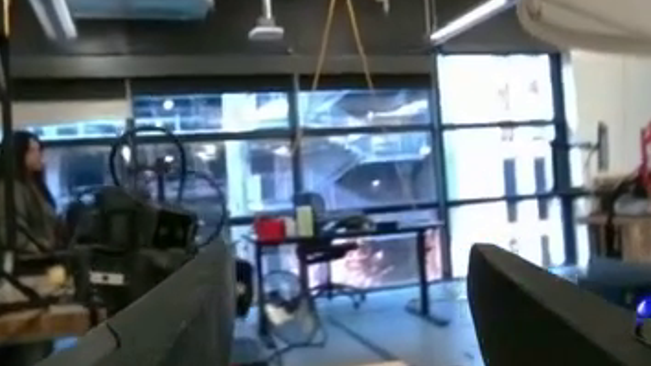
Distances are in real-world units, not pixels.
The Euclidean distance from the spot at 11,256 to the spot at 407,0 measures 12.5 feet.
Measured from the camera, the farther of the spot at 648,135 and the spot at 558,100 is the spot at 558,100.
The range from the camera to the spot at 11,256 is 7.5 feet.
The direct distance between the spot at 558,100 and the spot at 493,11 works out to 3.0 feet.
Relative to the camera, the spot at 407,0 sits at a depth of 16.6 feet.
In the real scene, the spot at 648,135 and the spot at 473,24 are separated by 5.9 feet, point to point.
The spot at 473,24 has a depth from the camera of 16.6 feet.
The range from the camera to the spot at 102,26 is 14.5 feet.
